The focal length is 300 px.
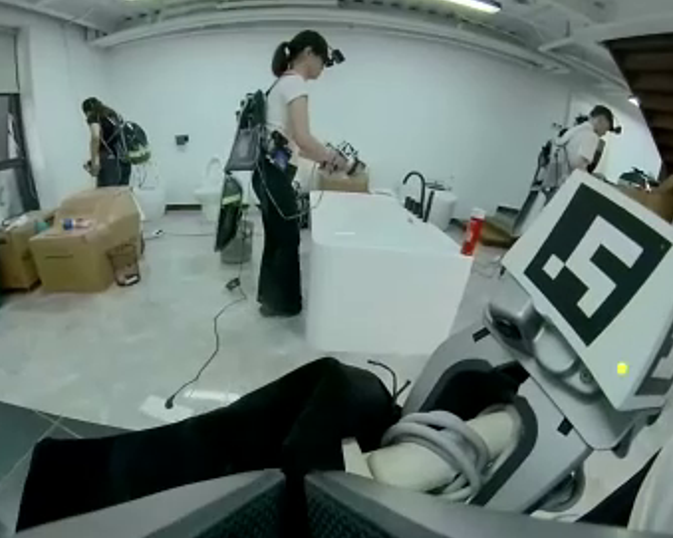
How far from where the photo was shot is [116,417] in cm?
92.6

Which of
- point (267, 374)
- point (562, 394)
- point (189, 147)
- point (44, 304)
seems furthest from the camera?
point (189, 147)

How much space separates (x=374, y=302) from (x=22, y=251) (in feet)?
8.458

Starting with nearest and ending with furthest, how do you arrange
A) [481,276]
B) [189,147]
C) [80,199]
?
[80,199], [481,276], [189,147]

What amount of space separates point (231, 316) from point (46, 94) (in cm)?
349.1

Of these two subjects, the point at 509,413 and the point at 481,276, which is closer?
the point at 509,413

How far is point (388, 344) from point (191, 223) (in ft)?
9.734

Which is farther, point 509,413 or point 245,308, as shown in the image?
point 245,308

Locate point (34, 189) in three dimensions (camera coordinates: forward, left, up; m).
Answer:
(2.433, 3.348, 1.083)

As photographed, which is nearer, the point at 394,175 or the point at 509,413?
the point at 509,413

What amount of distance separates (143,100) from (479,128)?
453.6 cm

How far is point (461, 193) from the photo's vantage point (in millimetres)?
4289

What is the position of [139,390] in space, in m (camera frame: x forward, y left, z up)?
(1.089, 0.875, -0.525)

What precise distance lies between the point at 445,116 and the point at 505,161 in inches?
43.09

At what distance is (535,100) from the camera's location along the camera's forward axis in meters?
3.795

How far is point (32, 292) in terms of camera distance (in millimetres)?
1684

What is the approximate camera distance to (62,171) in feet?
8.957

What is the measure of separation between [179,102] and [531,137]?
4847 millimetres

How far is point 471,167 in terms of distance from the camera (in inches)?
163.51

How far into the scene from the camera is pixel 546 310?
13.3 centimetres

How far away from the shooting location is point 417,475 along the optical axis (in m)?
0.144

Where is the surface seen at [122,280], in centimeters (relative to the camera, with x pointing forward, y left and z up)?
(192.2, 160.1, -4.1)

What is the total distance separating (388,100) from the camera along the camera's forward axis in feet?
12.363
